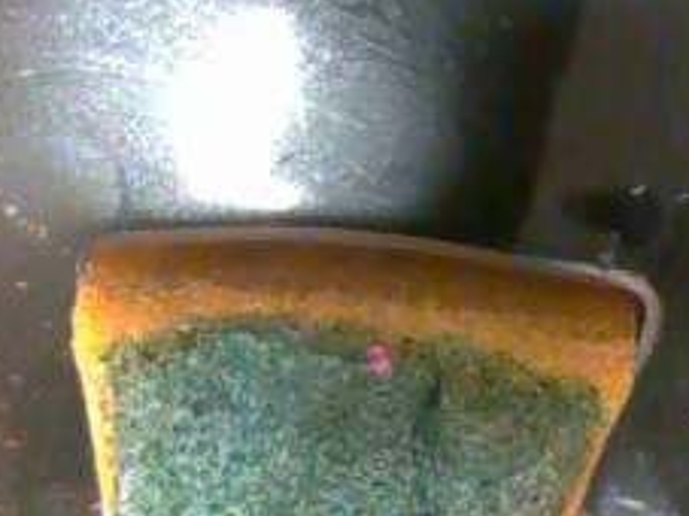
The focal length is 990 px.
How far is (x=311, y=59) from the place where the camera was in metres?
0.104

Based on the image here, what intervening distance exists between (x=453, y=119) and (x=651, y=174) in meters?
0.022

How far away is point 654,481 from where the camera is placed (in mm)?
115

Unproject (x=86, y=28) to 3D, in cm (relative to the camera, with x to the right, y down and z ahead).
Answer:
(-2.7, -2.4, 10.5)

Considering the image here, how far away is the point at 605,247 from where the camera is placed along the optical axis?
0.108m

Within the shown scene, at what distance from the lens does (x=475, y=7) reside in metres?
0.102

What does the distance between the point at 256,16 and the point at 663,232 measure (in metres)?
0.049

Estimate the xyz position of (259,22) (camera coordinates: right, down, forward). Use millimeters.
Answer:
(-9, -24, 104)

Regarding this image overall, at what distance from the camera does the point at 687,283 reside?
10.9cm

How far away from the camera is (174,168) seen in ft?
0.355

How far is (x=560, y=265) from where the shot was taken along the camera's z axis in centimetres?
10.8

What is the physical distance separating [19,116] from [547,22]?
5.7 cm

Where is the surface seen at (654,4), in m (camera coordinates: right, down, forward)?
(0.031, -0.025, 0.101)

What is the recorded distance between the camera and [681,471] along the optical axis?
114mm

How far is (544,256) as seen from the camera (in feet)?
0.354
